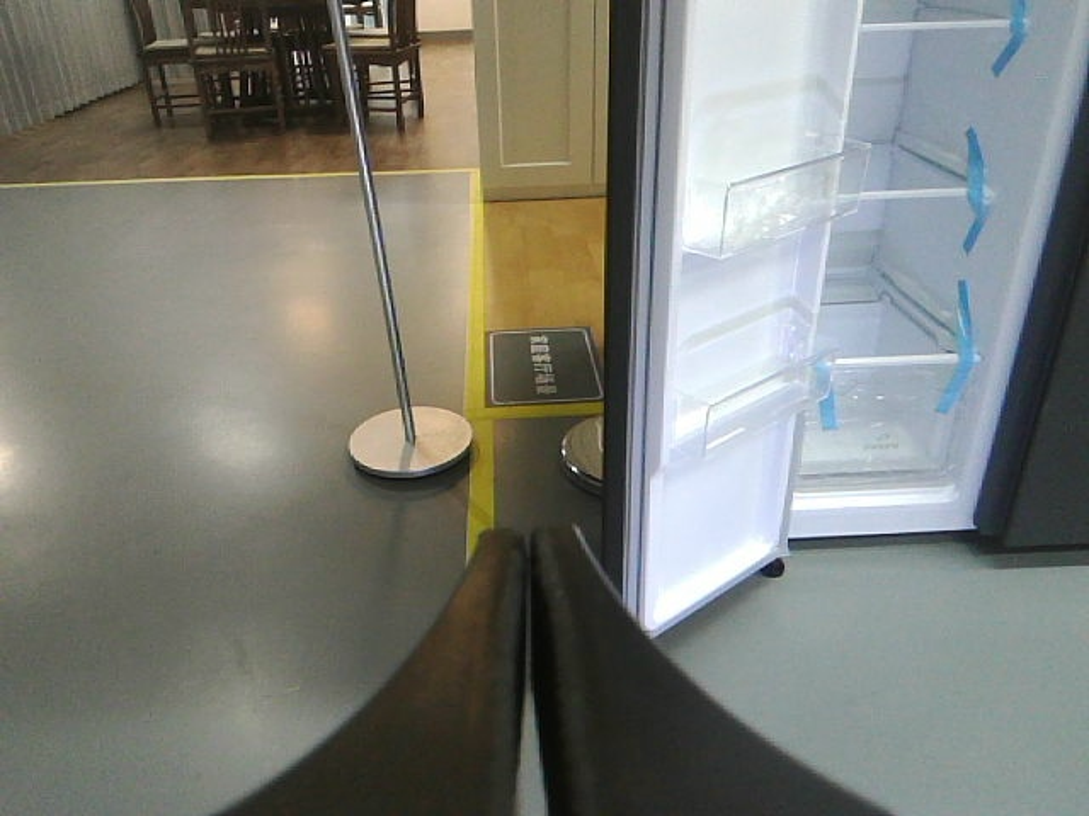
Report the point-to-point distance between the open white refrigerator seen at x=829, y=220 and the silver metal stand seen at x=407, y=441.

41.6 inches

